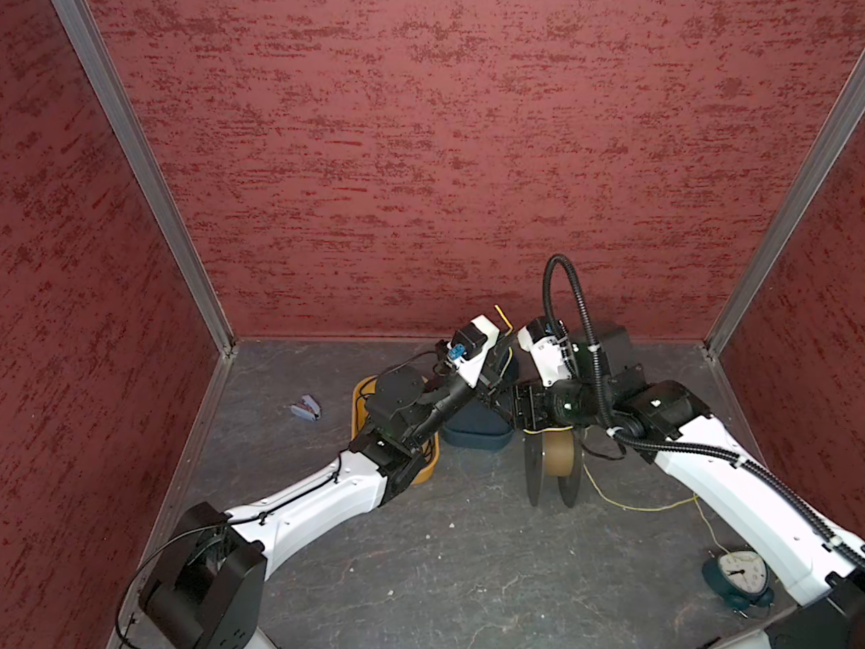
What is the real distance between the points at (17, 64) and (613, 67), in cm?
83.3
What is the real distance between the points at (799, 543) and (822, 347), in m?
0.643
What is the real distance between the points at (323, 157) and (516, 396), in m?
0.580
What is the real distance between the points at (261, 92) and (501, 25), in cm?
39.2
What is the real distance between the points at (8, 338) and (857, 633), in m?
0.964
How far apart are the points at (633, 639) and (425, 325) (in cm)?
77.5
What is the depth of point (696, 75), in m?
0.810
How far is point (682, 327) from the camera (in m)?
1.248
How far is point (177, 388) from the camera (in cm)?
107.5
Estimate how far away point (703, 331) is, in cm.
125.5
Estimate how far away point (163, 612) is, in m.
0.462
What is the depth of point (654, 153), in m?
0.909
